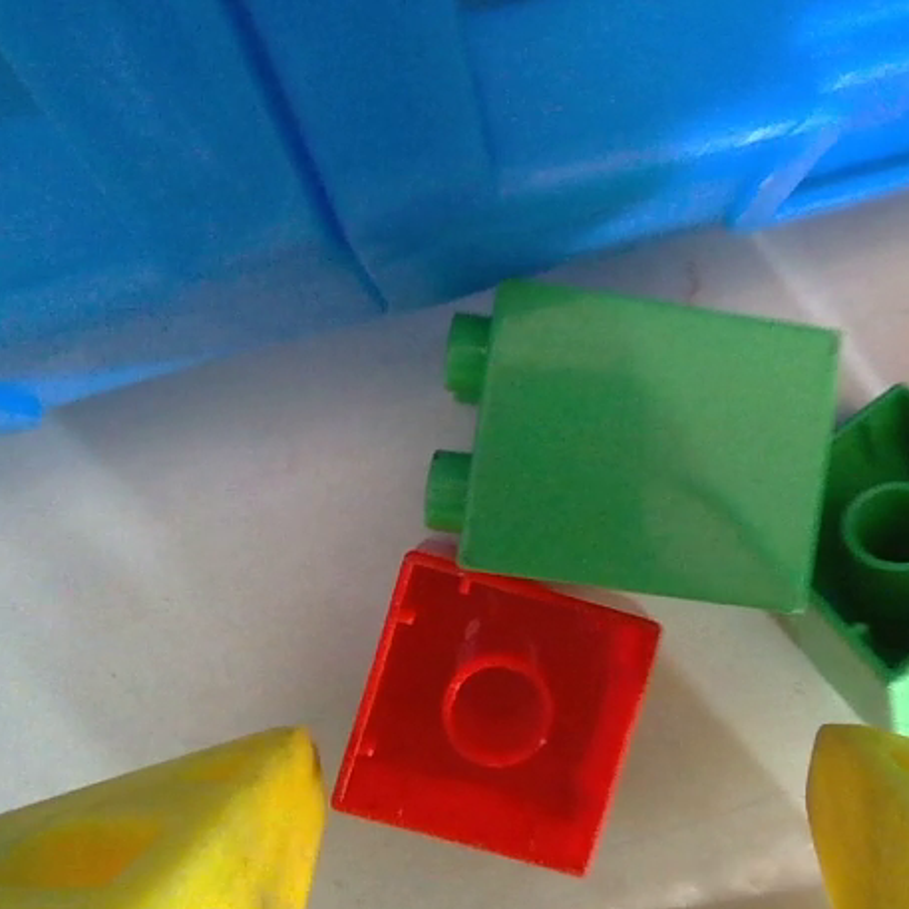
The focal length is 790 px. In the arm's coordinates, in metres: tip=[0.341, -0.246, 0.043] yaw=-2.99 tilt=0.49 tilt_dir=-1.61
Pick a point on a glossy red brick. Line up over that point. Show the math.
Glossy red brick: at (496, 711)
Going straight down, the gripper lands at: (565, 767)
Error right in the image ≈ -0.008 m
Error up in the image ≈ 0.007 m
Image right, in the arm's axes = (cos(yaw), sin(yaw)) = (cos(-2.99), sin(-2.99)) = (-0.989, -0.151)
Image up, in the arm's axes = (-sin(yaw), cos(yaw)) = (0.151, -0.989)
Move = error right × image right + error up × image up = -0.008 × (-0.989, -0.151) + 0.007 × (0.151, -0.989) = (0.009, -0.006) m
New position = tip + move = (0.341, -0.246) + (0.009, -0.006) = (0.350, -0.252) m
Distance to move = √(0.009² + (-0.006)²) = 0.011 m
Lined up already (within 0.02 m)? 0.011 < 0.02, so yes
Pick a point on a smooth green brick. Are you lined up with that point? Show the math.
Smooth green brick: at (641, 468)
Going straight down, the gripper lands at: (565, 767)
Error right in the image ≈ 0.007 m
Error up in the image ≈ 0.035 m
Image right, in the arm's axes = (cos(yaw), sin(yaw)) = (cos(-2.99), sin(-2.99)) = (-0.989, -0.151)
Image up, in the arm's axes = (-sin(yaw), cos(yaw)) = (0.151, -0.989)
Move = error right × image right + error up × image up = 0.007 × (-0.989, -0.151) + 0.035 × (0.151, -0.989) = (-0.002, -0.036) m
New position = tip + move = (0.341, -0.246) + (-0.002, -0.036) = (0.339, -0.282) m
Distance to move = √((-0.002)² + (-0.036)²) = 0.036 m
Lined up (within 0.02 m)? 0.036 ≥ 0.02, so no
